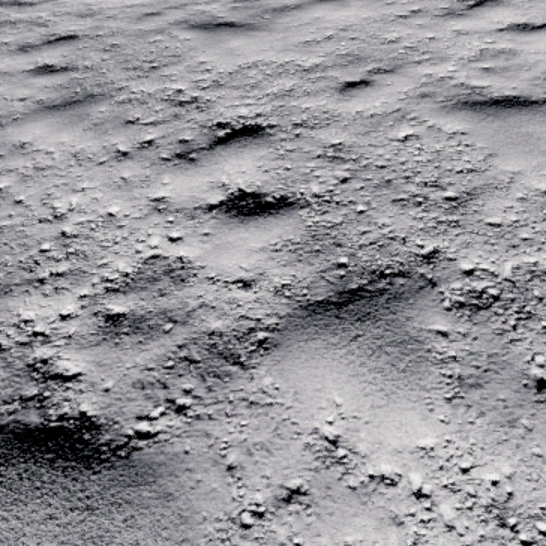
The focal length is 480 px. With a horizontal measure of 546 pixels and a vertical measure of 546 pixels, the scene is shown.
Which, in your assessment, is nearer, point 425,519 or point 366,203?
point 425,519

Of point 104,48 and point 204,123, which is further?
point 104,48

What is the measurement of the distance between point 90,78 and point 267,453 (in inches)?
199

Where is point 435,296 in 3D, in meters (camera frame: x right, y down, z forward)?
(0.92, 0.11, 2.74)

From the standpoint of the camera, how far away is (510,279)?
274 centimetres

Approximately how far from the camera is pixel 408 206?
3277 mm

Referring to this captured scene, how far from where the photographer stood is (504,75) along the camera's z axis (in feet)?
14.2

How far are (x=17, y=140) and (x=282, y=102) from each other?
2690 mm

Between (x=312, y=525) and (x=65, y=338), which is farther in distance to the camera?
(x=65, y=338)

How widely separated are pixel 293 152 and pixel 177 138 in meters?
1.16

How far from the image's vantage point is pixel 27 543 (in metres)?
2.18

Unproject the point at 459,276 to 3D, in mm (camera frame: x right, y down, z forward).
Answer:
(1092, 4, 2811)

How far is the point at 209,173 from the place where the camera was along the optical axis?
388 cm

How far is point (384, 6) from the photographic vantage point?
20.3 feet

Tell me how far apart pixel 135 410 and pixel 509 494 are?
1708 millimetres

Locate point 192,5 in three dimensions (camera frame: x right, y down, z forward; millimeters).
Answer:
(-1273, -4249, 7082)

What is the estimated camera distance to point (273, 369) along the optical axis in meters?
2.58

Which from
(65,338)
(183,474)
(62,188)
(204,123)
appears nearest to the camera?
(183,474)

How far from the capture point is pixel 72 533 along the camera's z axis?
2186mm

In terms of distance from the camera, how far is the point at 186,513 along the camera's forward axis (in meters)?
2.18

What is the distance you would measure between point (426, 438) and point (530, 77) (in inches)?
145

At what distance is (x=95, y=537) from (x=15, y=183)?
311 centimetres

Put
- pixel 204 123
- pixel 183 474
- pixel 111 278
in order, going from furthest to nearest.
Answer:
pixel 204 123 → pixel 111 278 → pixel 183 474
